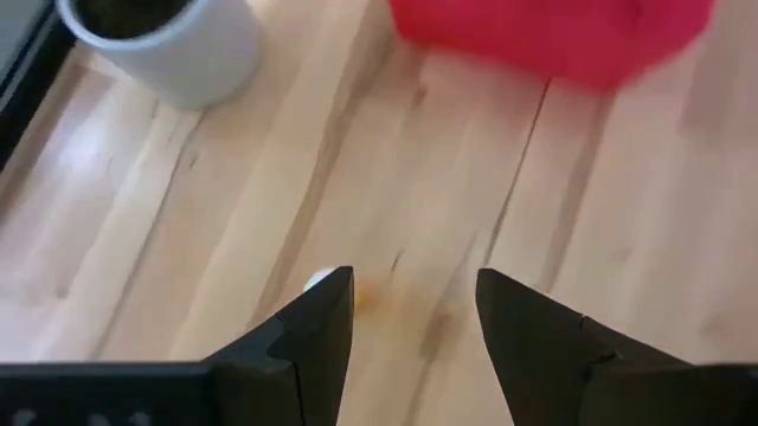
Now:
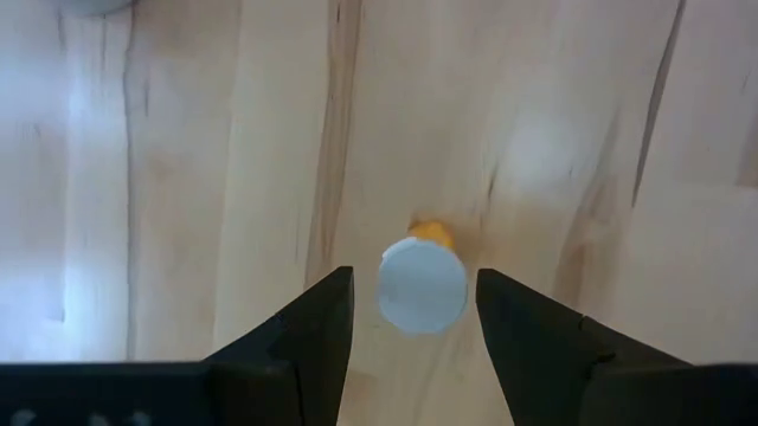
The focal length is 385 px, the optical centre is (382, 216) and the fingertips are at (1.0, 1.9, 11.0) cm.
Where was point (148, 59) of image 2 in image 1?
[201, 144]
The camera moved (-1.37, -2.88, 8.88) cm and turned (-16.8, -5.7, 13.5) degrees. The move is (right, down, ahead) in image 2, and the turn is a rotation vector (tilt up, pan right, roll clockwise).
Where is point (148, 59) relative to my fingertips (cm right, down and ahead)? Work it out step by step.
Match in image 1: (201, 144)
Lens distortion: small
Without the rotation = (201, 144) rotated by (16.8, 5.7, -13.5) degrees = (207, 68)
Parallax in x = 207 − 148 = 59 px
Pixels from centre = 207 − 382 = -175 px
Depth = (focal length × move right − pixels from centre × move ahead) ÷ parallax = (385 × (-1.37) − (-175) × 8.88) ÷ 59 = (-527.45 − (-1554)) ÷ 59 = 1026.55 ÷ 59 = 17.4 cm
Right of the camera = (x − centre x) × depth ÷ focal length = (148 − 382) × 17.4 ÷ 385 = -10.6 cm
Down from the camera = (y − centre y) × depth ÷ focal length = (59 − 216) × 17.4 ÷ 385 = -7.1 cm
From the fingertips = (right, down, depth) − fingertips = (-10.6, -7.1, 17.4) − (1.0, 1.9, 11.0) = (-11.6, -9.0, 6.4) cm
Would the fingertips close on that exact spot? no
